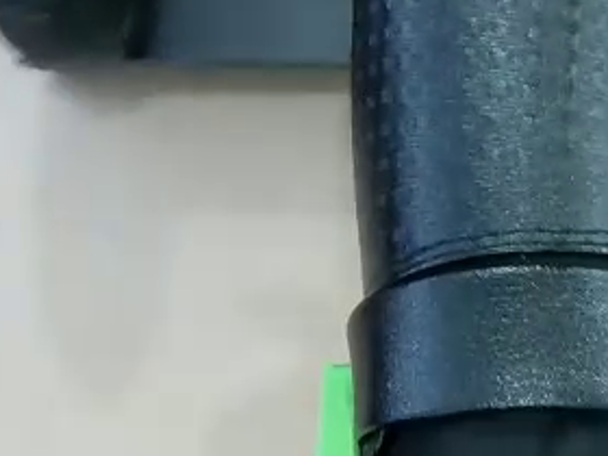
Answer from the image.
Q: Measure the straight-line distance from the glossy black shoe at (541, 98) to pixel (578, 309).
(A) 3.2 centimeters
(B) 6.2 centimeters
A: A
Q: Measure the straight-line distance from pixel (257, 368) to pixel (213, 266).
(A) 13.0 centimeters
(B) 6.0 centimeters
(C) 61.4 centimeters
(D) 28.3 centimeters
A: B
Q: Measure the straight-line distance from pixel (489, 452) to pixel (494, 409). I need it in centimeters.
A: 0.6 centimeters
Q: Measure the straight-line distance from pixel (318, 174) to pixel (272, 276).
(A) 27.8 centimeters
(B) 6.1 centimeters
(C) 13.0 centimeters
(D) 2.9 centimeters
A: B
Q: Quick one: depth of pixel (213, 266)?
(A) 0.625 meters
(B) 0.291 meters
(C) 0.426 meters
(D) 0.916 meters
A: C
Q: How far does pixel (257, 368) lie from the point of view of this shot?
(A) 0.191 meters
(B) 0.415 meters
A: B
